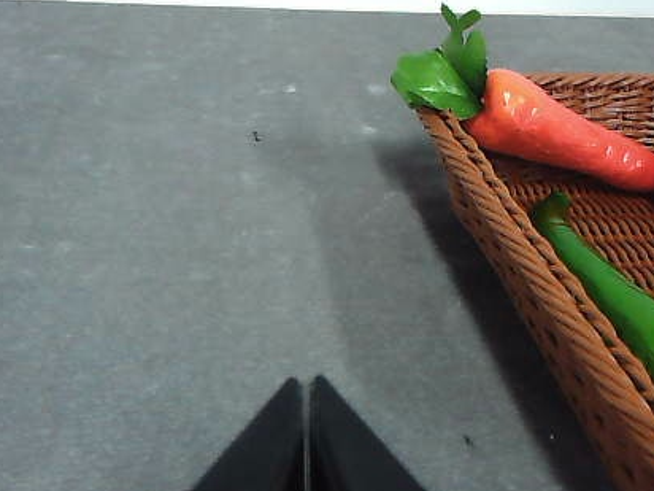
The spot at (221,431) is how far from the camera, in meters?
Close to 0.266 m.
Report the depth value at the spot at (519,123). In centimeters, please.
36.6 cm from the camera.
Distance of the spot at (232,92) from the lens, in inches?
Depth: 20.6 in.
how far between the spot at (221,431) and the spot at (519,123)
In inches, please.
Just about 8.4 in.
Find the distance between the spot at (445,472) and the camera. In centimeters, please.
Roughly 25.9 cm from the viewpoint.
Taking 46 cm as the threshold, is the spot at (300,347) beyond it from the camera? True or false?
False.
